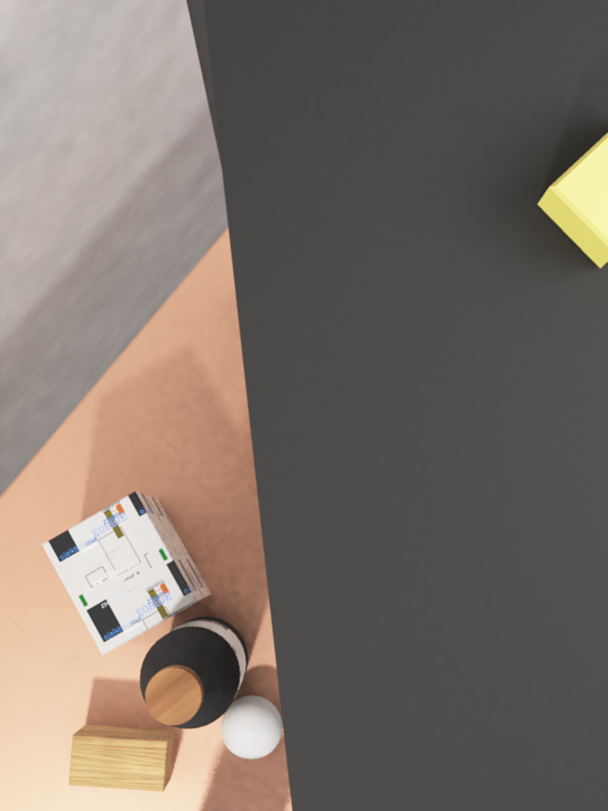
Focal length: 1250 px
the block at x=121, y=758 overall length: 68 mm.
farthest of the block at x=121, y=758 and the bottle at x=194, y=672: The block.
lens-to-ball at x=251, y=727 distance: 848 mm.
